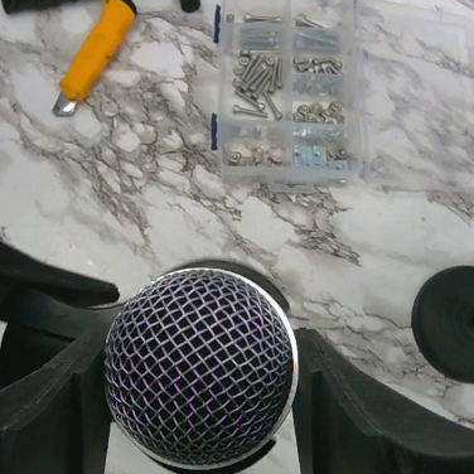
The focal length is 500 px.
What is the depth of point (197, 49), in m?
0.52
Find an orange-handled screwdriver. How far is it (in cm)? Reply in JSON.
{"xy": [98, 49], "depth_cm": 48.8}
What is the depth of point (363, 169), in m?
0.49
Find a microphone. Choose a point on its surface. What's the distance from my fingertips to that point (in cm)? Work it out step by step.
Where the fingertips would meet: at (204, 341), depth ≈ 14.9 cm
Microphone: at (201, 381), depth ≈ 11.2 cm
Forward = object depth − fingertip depth = 11.2 − 14.9 = -3.7 cm
Right of the fingertips ≈ 0.1 cm
Down from the fingertips ≈ 0.4 cm
Total distance = √(forward² + right² + down²) = √((-3.7)² + 0.1² + 0.4²) = 3.7 cm
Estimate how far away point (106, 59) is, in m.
0.49
